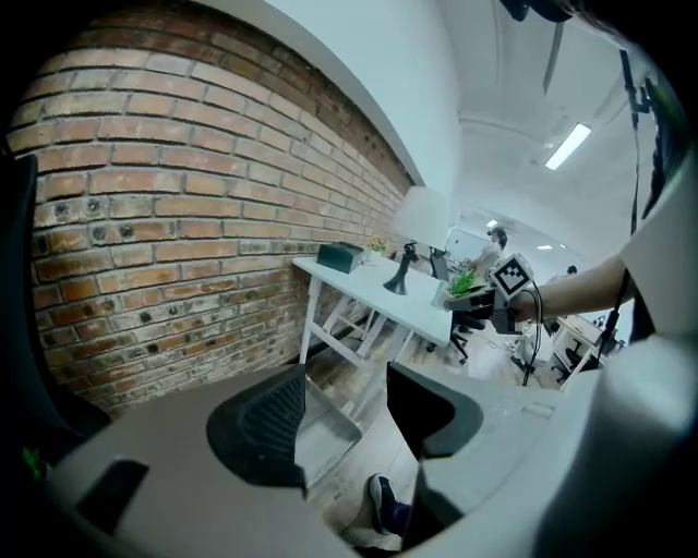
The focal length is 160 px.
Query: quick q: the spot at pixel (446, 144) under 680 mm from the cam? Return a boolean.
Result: False
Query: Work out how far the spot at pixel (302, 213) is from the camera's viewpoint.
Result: 608 mm.
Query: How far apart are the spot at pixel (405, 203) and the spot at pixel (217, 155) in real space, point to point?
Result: 561 mm.
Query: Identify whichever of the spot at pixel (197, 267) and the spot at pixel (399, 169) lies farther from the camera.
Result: The spot at pixel (399, 169).
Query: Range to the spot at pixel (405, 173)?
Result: 1139 mm.
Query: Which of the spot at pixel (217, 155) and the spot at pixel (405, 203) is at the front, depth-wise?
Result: The spot at pixel (217, 155).
